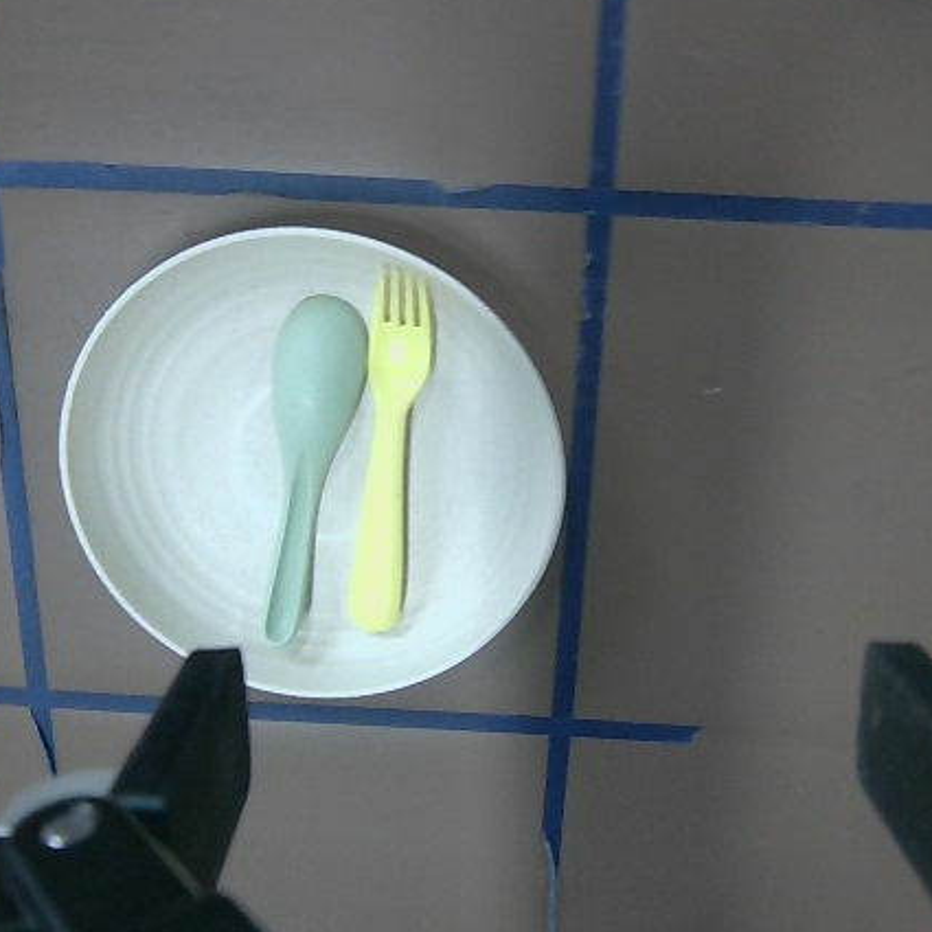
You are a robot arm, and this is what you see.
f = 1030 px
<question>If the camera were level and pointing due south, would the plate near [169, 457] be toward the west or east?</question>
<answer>east</answer>
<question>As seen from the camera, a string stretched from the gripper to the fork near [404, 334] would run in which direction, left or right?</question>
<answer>left</answer>
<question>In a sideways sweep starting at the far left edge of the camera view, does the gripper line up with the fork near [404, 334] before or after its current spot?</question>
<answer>before</answer>
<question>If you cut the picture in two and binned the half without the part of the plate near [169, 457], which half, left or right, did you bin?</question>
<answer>right</answer>
